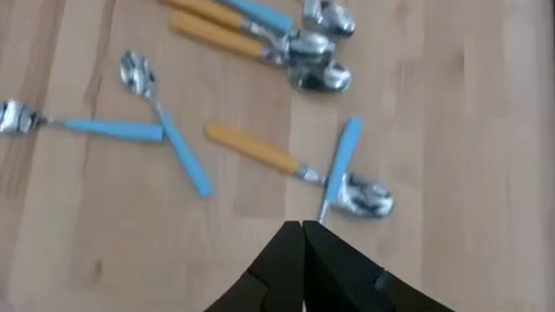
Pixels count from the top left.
Input: Determine whether pixel x=109, y=177 or pixel x=490, y=215 is closer to the camera. Format: JSON
Output: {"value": "pixel x=109, y=177"}
Input: Where along the depth axis is pixel x=510, y=249, counting from the camera? Answer in centimetres. Format: JSON
Output: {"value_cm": 40.8}
Input: What is the distance between the camera and pixel x=547, y=267? Answer in centimetres. Format: JSON
Output: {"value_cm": 41.1}
Input: How far back from the lens is pixel x=213, y=295? Answer in centimetres. Format: JSON
Output: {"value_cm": 35.2}
Input: Depth of pixel x=224, y=109 from the viewer? Answer in centimetres. Format: JSON
Output: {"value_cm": 39.0}
Input: Determine whether pixel x=469, y=252 is located at a distance greater than 19 centimeters from the camera. Format: JSON
Output: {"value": true}
Input: distance from pixel x=109, y=177 to pixel x=213, y=295? Answer in centimetres. Format: JSON
Output: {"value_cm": 14.3}
